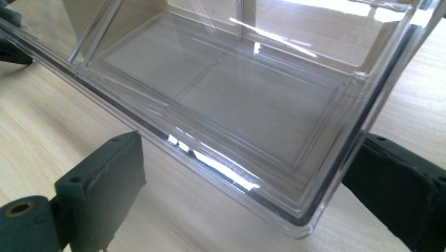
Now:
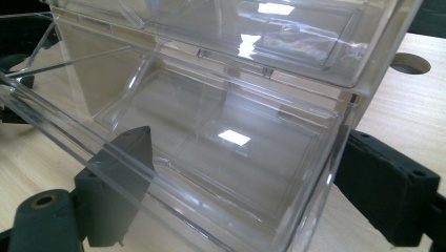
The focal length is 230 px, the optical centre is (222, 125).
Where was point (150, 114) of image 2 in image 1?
[150, 57]
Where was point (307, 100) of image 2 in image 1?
[333, 45]
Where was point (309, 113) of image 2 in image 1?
[335, 60]
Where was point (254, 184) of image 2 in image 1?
[266, 132]
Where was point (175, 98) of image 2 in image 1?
[178, 40]
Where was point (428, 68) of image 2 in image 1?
out of view
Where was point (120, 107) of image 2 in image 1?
[116, 49]
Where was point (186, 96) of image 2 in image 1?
[192, 38]
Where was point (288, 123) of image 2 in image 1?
[310, 69]
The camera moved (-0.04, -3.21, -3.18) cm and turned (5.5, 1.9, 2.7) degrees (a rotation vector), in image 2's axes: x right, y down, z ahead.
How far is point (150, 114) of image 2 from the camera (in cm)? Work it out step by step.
Match in image 1: (150, 57)
Lens distortion: small
Corrected for the turn = (150, 57) rotated by (-5.5, -1.9, -2.7) degrees = (141, 83)
Disparity in y = 83 − 114 = -31 px
Pixels from centre = 83 − 125 = -42 px
Depth = (focal length × move down − pixels from centre × move ahead) / disparity = (230 × (-3.21) − (-42) × (-3.18)) / (-31) = (-738.3 − 133.56) / (-31) = -871.86 / (-31) = 28.1 cm
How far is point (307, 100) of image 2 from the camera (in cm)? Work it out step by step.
Match in image 1: (333, 45)
Lens distortion: small
Corrected for the turn = (333, 45) rotated by (-5.5, -1.9, -2.7) degrees = (318, 65)
Disparity in y = 65 − 100 = -35 px
Pixels from centre = 65 − 125 = -60 px
Depth = (focal length × move down − pixels from centre × move ahead) / disparity = (230 × (-3.21) − (-60) × (-3.18)) / (-35) = (-738.3 − 190.8) / (-35) = -929.1 / (-35) = 26.5 cm
